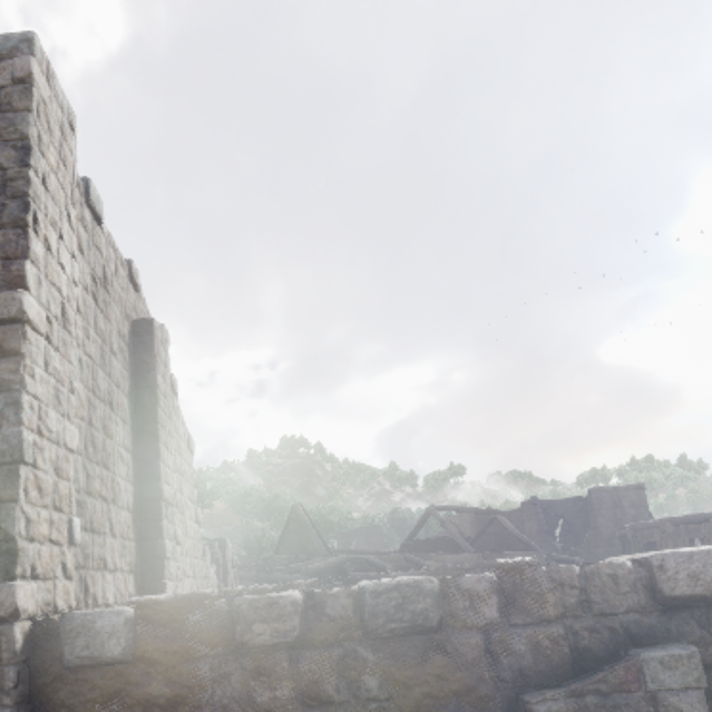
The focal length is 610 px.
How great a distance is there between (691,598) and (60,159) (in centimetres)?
754

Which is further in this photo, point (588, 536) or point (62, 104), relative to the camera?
point (588, 536)

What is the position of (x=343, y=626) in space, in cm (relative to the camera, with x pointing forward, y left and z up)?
(491, 11, -228)

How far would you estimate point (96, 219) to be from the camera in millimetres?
9159

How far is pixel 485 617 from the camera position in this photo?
508 cm

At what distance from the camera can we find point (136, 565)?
8979 millimetres

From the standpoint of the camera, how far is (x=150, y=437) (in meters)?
10.0

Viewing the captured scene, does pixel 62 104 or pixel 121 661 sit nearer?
pixel 121 661

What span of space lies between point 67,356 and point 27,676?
3282 millimetres

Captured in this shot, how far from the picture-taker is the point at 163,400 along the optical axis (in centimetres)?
1081

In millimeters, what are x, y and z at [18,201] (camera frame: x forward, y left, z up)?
(5787, 3301, 1482)

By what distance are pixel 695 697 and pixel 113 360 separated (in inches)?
320

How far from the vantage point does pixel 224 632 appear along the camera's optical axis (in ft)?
15.7

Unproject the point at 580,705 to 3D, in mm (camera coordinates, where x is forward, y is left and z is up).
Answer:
(4607, -1676, -2657)

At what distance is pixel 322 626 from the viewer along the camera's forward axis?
489cm

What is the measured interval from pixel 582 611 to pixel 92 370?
21.4 ft

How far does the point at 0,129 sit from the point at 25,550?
4223mm

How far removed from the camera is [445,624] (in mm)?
5004

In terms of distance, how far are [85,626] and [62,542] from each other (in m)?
1.16

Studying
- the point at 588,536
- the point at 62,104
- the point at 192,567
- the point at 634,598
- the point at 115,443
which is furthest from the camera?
the point at 588,536

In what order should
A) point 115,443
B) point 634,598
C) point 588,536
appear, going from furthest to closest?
point 588,536 > point 115,443 > point 634,598

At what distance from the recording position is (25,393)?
5.15 m

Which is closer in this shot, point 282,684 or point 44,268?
point 282,684
